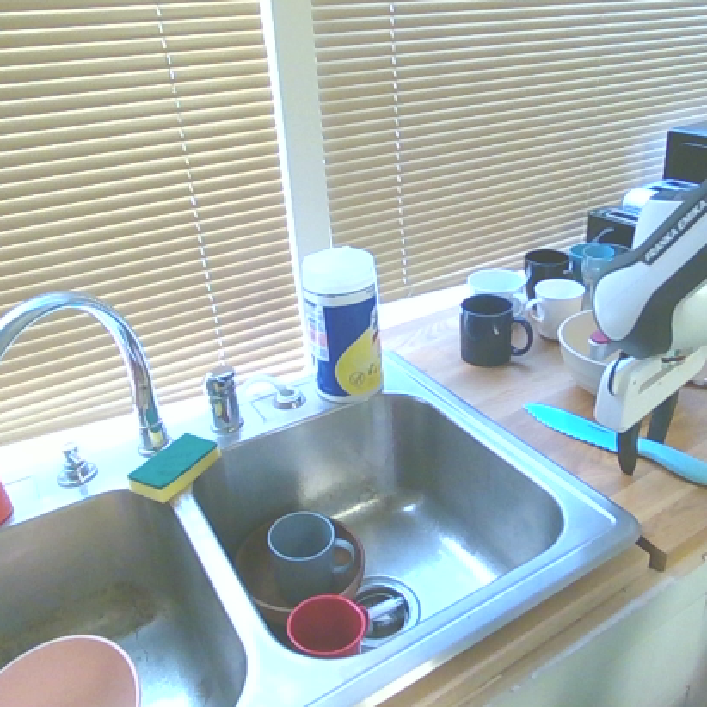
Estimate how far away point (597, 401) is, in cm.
76.3
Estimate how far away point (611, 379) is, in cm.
73.6
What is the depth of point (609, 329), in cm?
64.7
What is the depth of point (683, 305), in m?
0.598
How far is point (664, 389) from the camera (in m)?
0.802
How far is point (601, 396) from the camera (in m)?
0.758
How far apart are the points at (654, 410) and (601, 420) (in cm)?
14.5
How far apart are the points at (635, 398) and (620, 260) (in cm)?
19.3
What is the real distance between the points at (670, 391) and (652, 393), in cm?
4.6
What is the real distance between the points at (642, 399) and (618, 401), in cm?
4.5
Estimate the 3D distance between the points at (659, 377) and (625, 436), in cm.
8.0
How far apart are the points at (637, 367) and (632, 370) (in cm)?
1.0
